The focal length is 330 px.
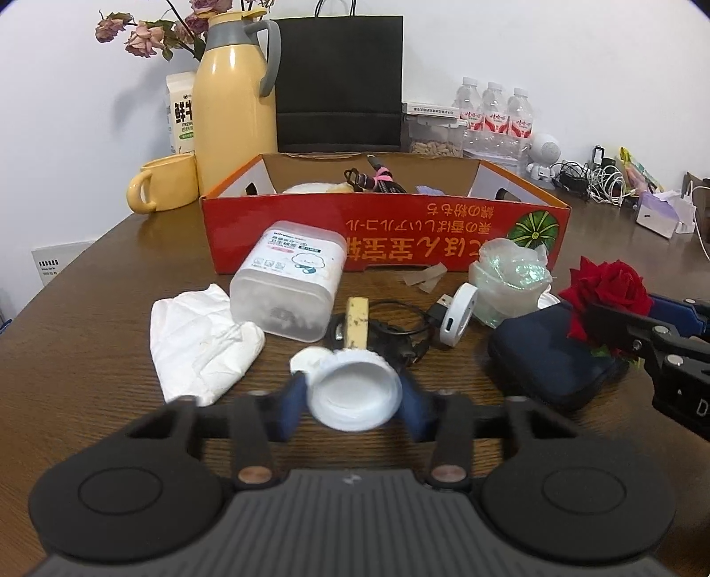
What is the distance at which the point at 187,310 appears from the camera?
214 mm

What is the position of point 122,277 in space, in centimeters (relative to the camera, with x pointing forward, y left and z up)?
(28.0, 23.7, 1.9)

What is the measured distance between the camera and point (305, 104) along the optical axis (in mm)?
537

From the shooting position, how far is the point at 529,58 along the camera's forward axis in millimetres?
545

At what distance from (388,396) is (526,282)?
4.67 inches

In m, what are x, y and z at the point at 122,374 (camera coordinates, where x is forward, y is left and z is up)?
(0.174, 0.150, -0.051)

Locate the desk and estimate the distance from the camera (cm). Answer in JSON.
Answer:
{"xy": [88, 288], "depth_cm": 26.2}

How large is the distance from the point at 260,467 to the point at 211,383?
115 mm

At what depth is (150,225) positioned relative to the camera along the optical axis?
404 mm

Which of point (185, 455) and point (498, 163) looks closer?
point (185, 455)

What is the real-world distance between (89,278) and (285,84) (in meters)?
0.471

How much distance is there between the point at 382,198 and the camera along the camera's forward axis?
243mm

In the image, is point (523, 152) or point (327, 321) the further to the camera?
point (523, 152)

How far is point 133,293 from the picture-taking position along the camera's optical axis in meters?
0.254

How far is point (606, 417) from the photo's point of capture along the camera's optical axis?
5.78 inches

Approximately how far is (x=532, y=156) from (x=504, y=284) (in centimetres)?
64.0

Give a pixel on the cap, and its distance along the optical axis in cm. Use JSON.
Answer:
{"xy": [355, 396], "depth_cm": 13.9}

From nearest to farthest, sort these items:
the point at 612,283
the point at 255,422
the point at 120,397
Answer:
the point at 255,422 < the point at 612,283 < the point at 120,397

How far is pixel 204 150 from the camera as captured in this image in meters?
0.440
